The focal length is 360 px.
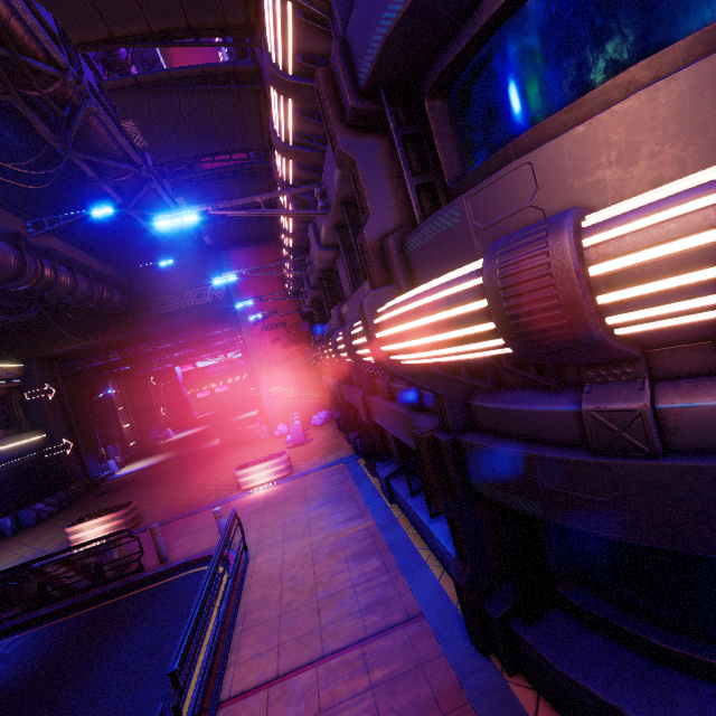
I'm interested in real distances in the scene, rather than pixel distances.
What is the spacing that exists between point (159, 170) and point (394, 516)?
70.0 feet

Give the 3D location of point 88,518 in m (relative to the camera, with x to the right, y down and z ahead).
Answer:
(-10.09, 6.02, 13.42)

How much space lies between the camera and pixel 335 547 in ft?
27.0

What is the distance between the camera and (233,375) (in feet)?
240

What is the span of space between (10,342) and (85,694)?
24697mm

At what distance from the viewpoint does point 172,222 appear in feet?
22.2

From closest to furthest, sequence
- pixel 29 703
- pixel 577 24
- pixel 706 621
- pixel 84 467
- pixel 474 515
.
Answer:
pixel 577 24 → pixel 706 621 → pixel 474 515 → pixel 29 703 → pixel 84 467

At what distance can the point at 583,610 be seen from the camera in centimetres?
381

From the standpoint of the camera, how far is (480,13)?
311cm

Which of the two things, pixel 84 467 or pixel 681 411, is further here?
pixel 84 467

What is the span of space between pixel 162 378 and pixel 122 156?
37.9 metres

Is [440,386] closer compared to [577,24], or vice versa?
[577,24]

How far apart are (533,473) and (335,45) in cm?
497

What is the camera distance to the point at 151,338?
2798 centimetres

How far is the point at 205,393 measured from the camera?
71.9 metres

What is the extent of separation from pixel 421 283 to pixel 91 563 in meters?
12.0

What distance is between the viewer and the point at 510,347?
2408mm

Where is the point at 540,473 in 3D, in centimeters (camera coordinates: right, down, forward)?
(163, 103, 318)

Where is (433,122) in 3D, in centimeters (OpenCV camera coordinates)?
(82, -256, 389)

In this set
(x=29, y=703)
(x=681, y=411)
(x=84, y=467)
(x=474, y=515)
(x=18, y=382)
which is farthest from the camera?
(x=84, y=467)

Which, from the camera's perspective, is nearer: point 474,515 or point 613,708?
point 613,708

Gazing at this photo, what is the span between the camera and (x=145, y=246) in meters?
24.4

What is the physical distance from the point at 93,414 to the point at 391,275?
109 feet
